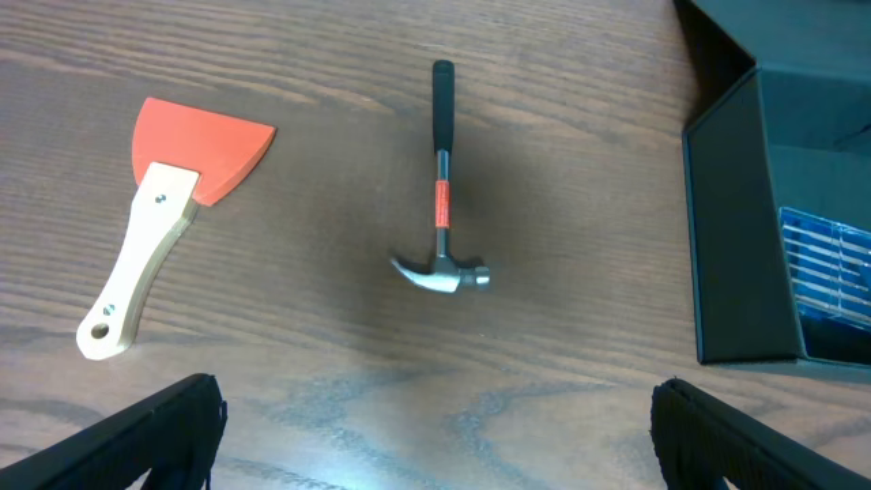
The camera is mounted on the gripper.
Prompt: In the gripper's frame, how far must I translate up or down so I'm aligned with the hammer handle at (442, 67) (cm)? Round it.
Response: The gripper should go 5 centimeters up.

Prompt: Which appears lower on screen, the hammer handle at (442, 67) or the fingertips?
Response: The fingertips are lower in the picture.

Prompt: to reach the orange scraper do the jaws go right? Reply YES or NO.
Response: NO

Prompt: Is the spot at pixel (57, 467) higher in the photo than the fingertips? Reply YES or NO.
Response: NO.

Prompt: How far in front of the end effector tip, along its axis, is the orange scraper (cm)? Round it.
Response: 24 centimeters or so.

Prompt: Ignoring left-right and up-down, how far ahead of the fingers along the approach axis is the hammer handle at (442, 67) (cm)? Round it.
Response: Approx. 30 centimeters.

